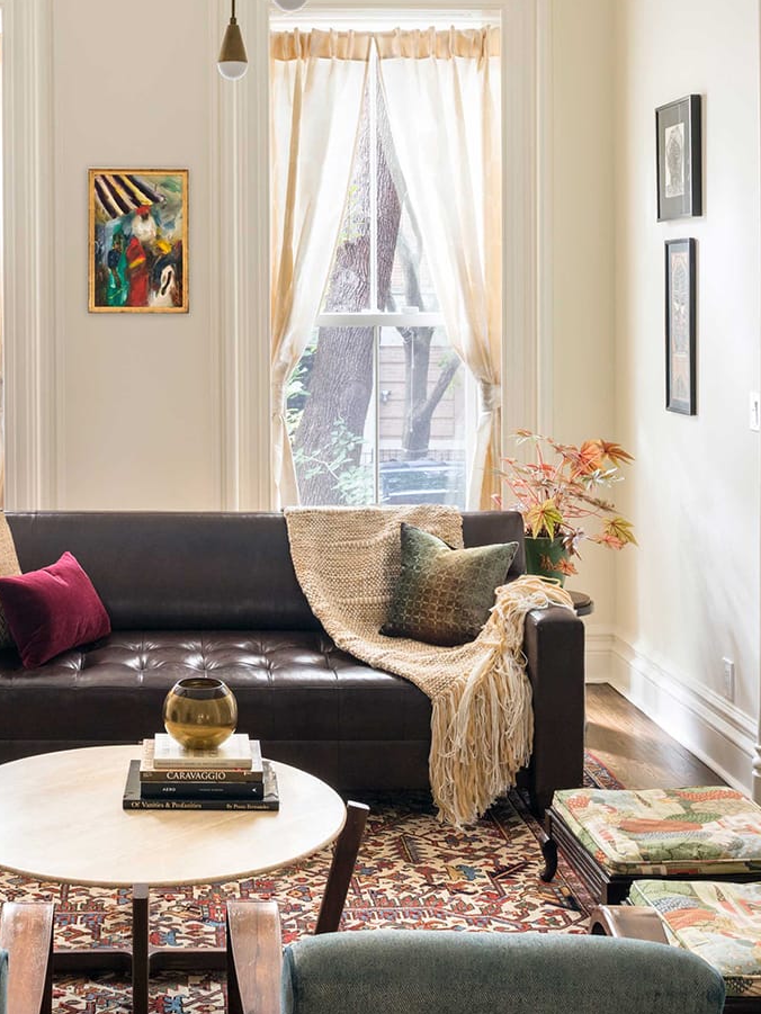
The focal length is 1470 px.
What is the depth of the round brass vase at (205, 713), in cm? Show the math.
Endpoints: (200, 675), (200, 752)
Real size ≈ 15.6 cm
Size in pixels = 752 - 675 = 77 px
Depth = focal length · real size / size in pixels = 1470 · 15.6 / 77 = 297.8 cm
